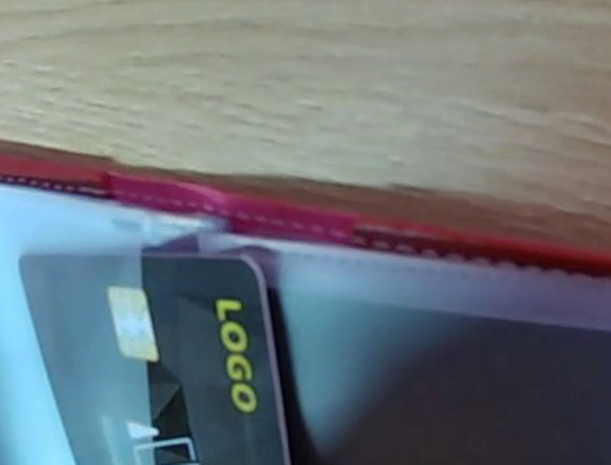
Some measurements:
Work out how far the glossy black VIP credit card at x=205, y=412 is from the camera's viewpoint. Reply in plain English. Seen from the camera, the glossy black VIP credit card at x=205, y=412 lies at a depth of 97 mm.
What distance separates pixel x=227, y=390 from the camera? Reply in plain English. The picture puts pixel x=227, y=390 at a depth of 93 mm.
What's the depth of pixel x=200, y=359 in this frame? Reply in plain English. The camera is separated from pixel x=200, y=359 by 94 mm.
